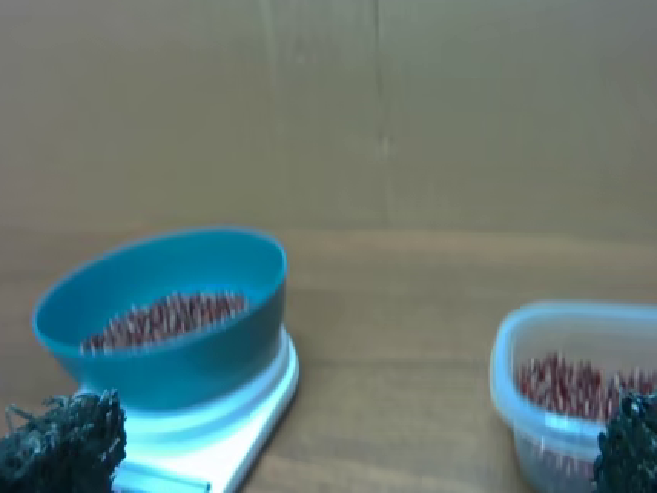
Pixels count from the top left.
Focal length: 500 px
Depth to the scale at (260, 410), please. ~34.3 centimeters
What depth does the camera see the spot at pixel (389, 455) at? ~32.1 centimeters
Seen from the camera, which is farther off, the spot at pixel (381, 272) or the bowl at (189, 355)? the spot at pixel (381, 272)
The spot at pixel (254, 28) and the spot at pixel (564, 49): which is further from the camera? the spot at pixel (254, 28)
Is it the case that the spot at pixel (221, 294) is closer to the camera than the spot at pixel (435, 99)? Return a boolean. true
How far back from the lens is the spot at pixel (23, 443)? ~7.3 centimeters
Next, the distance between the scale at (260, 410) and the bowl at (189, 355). ~7.7 centimeters
